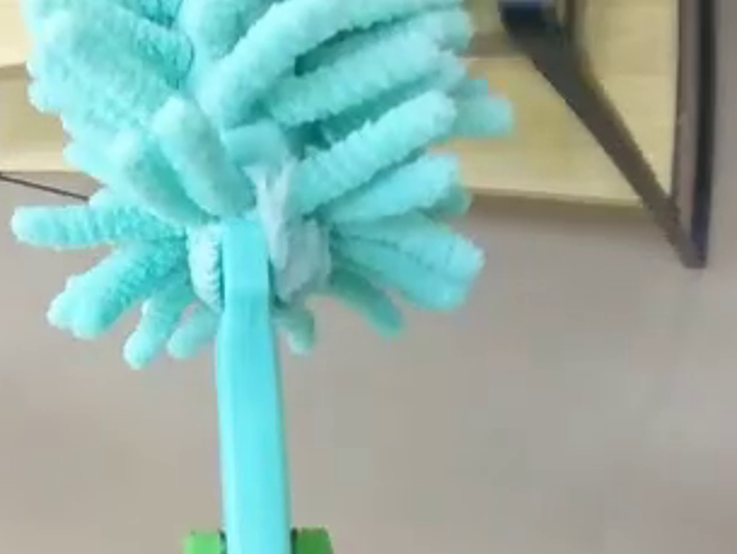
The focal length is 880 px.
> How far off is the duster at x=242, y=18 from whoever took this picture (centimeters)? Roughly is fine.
14
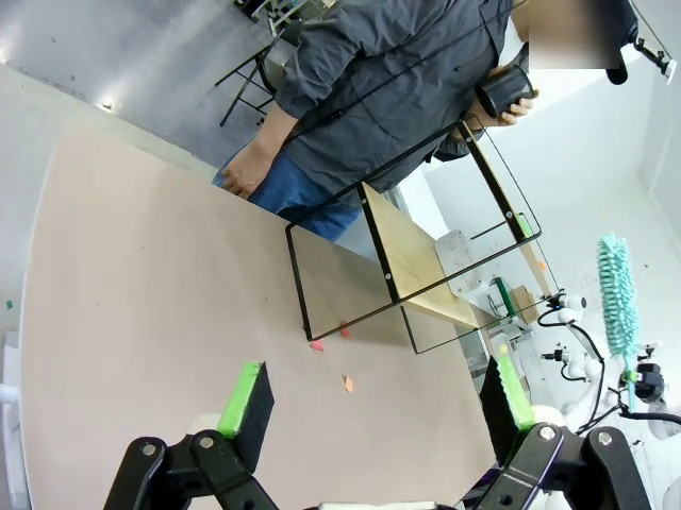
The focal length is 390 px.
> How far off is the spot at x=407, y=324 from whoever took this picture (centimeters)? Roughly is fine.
91
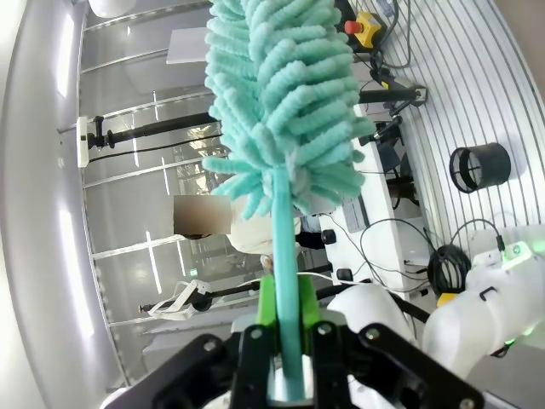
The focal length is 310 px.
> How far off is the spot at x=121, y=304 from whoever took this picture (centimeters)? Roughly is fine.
236
